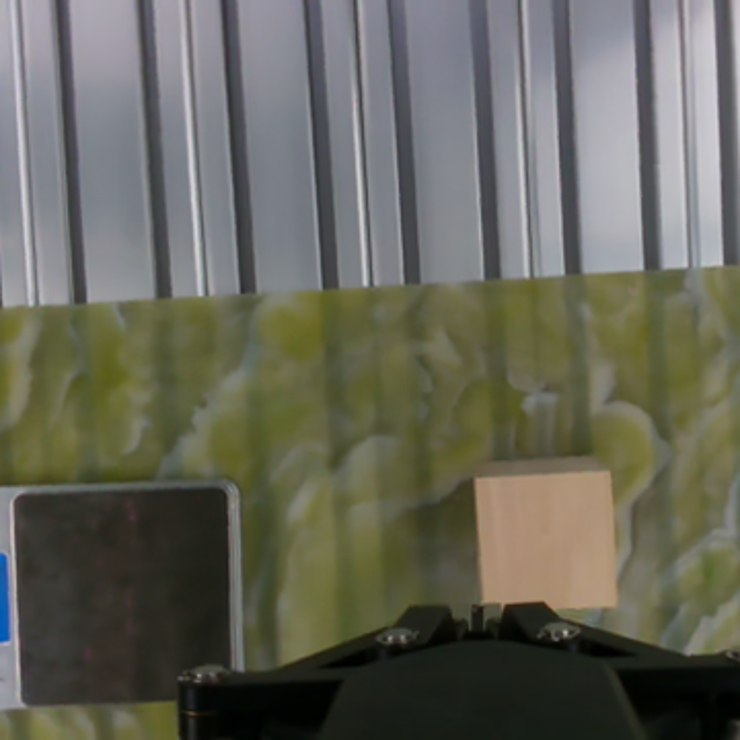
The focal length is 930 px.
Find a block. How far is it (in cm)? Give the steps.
Position in the image: (547, 547)
Edges: (478, 539), (614, 531)
Apparent span = sqrt((614 - 478)**2 + (539 - 531)**2) = 136 px
Real span ~ 5.9 cm
Depth = focal length * real span / apparent span = 930 * 5.9 / 136 = 40.3 cm
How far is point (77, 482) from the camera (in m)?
0.448
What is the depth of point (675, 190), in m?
0.460
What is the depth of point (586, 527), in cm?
40.3
